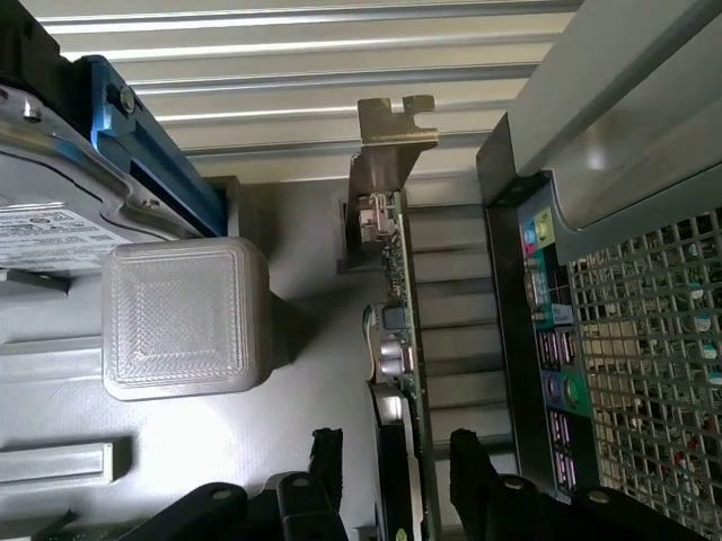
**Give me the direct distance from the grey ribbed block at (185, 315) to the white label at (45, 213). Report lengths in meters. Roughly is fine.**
0.08

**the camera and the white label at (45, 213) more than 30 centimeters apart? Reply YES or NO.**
NO

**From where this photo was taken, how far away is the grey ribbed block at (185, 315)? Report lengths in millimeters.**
78

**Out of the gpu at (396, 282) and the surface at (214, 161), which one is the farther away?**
surface at (214, 161)

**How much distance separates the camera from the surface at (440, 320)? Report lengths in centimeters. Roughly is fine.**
23

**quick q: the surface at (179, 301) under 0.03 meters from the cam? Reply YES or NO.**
NO

